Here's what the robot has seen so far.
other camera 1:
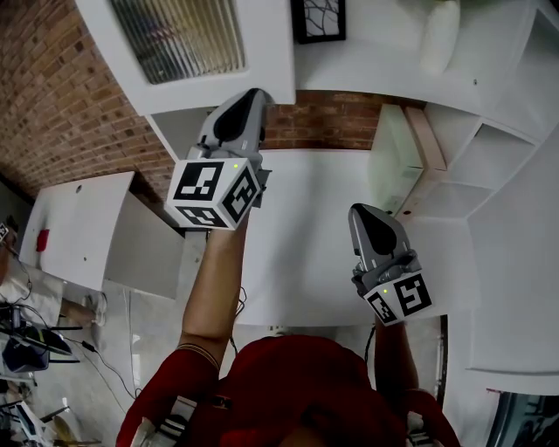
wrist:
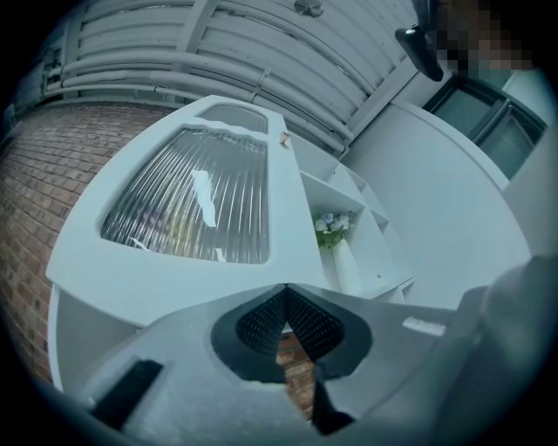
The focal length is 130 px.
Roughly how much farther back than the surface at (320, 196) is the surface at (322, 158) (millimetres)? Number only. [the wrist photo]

210

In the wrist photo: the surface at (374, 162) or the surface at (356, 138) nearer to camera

surface at (374, 162)

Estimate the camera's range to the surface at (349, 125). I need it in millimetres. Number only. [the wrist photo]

1224

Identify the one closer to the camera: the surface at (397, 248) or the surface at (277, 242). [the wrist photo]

surface at (277, 242)

